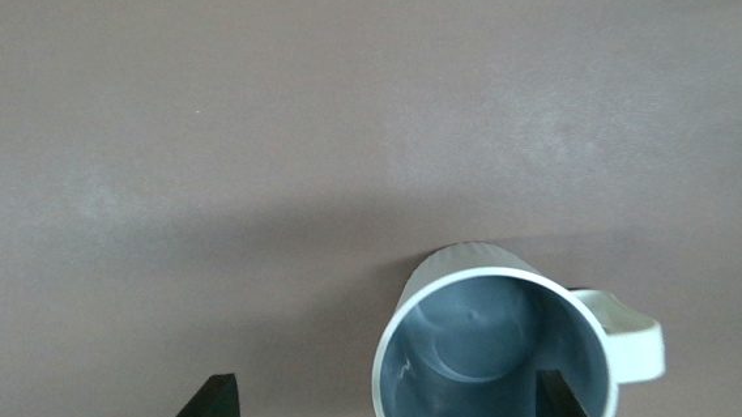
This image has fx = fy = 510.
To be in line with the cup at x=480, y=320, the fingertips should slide 4.2 cm right.
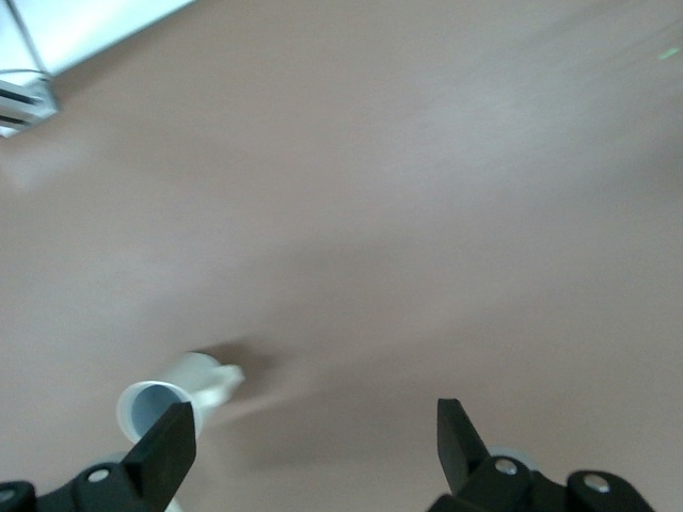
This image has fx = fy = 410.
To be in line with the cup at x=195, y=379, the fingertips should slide 15.7 cm left.
